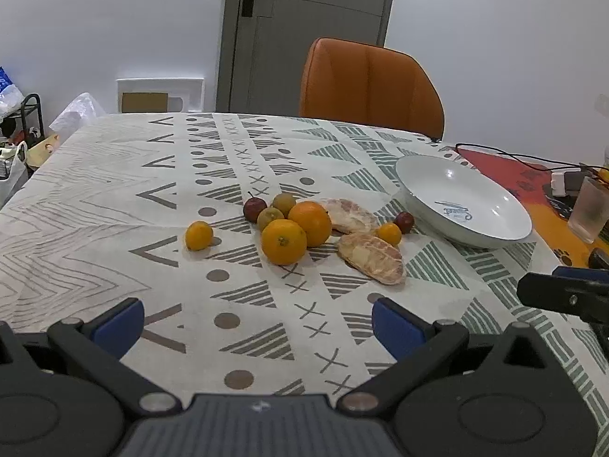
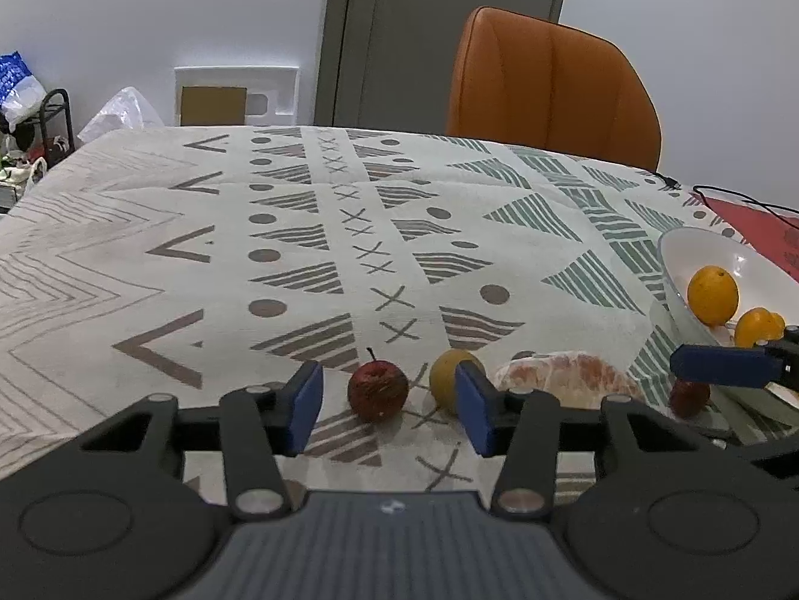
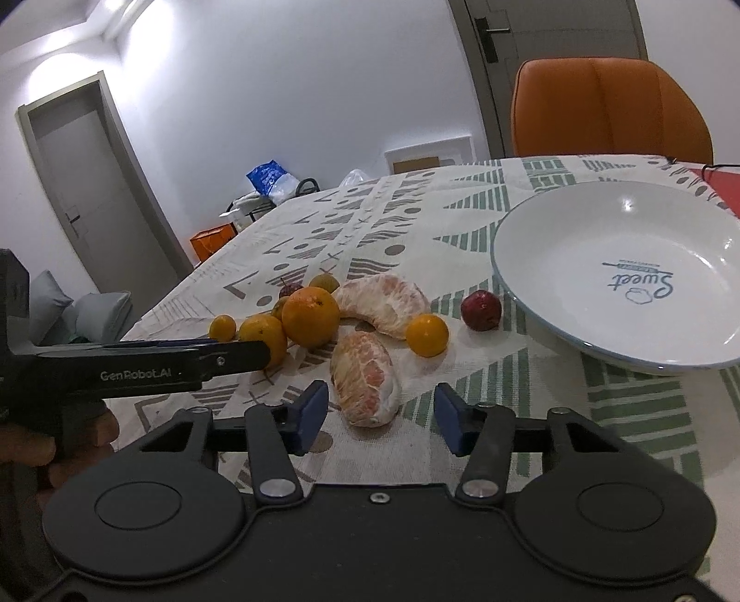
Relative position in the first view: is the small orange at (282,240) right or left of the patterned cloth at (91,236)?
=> right
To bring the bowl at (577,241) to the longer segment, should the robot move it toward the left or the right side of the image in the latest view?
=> left
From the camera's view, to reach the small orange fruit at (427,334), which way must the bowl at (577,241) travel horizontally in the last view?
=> left
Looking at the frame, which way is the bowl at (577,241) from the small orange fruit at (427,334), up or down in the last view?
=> up
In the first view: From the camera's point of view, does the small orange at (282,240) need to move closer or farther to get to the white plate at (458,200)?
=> farther
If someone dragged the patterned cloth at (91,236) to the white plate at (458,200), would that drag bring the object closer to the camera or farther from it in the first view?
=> farther
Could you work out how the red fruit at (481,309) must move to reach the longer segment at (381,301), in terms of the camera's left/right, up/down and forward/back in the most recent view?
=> 5.9 centimetres left, 0.5 centimetres up, 4.4 centimetres forward
